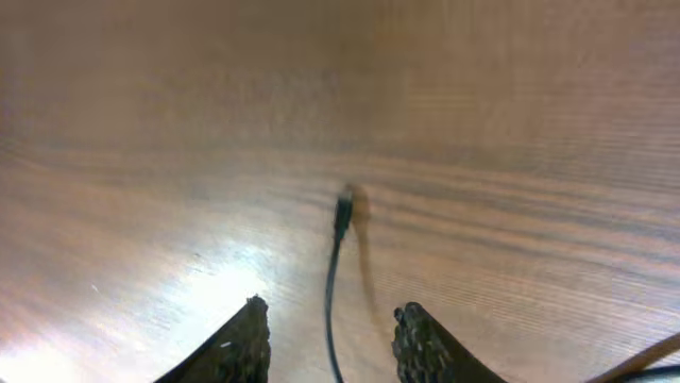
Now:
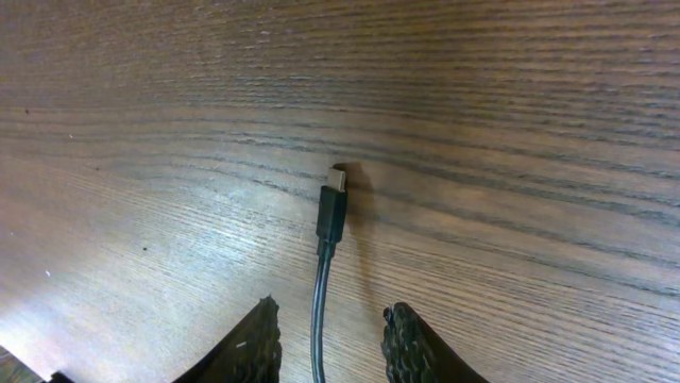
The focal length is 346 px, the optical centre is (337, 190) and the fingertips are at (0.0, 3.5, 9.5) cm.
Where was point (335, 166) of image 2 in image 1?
[348, 187]
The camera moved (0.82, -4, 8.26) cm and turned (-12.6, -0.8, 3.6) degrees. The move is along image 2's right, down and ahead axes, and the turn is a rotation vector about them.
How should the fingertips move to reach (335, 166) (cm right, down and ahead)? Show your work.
In image 1: (348, 187)
Lens distortion: small
Without the rotation = (348, 187) rotated by (12.6, 0.8, -3.6) degrees = (351, 109)
Shift in y = 109 − 166 = -57 px
Pixels from centre = 109 − 190 = -81 px
Depth = (focal length × move down − pixels from centre × move ahead) ÷ shift = (346 × (-4) − (-81) × 8.26) ÷ (-57) = (-1384 − (-669.06)) ÷ (-57) = -714.94 ÷ (-57) = 12.5 cm
Right of the camera = (x − centre x) × depth ÷ focal length = (335 − 337) × 12.5 ÷ 346 = -0.1 cm
Down from the camera = (y − centre y) × depth ÷ focal length = (166 − 190) × 12.5 ÷ 346 = -0.9 cm
Offset = (right, down, depth) − fingertips = (-0.1, -0.9, 12.5) − (0.0, 3.5, 9.5) = (-0.1, -4.4, 3.0) cm
Would the fingertips close on that exact spot? no
